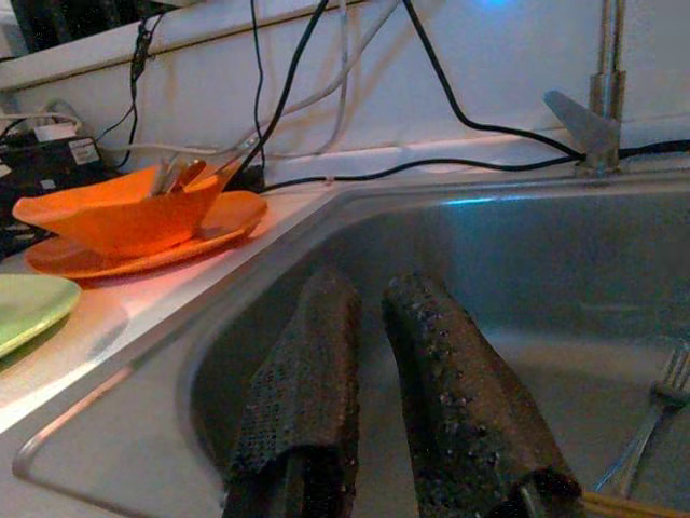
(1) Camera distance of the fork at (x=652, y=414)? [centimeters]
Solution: 35.1 centimeters.
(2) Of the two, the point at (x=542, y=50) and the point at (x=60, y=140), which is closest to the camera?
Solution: The point at (x=542, y=50).
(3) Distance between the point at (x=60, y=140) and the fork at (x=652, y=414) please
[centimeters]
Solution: 76.5 centimeters.
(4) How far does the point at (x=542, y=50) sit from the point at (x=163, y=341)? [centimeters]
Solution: 42.1 centimeters.
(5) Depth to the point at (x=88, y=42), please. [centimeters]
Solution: 59.7 centimeters.
